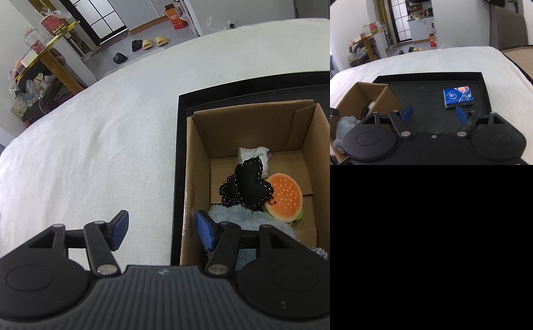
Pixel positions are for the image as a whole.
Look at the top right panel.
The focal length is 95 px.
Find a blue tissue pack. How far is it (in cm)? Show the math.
Position in the image: (458, 97)
Edge pixels: (444, 99), (472, 94)
Apparent size = sqrt((472 - 444)^2 + (99 - 94)^2) = 28 px
Real size ≈ 7.0 cm
Depth = focal length * real size / apparent size = 95 * 7.0 / 28 = 23.8 cm
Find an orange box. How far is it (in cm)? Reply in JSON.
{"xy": [432, 41], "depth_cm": 191.5}
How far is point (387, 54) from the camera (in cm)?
223.5
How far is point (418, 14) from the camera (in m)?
2.166
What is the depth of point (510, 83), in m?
0.245
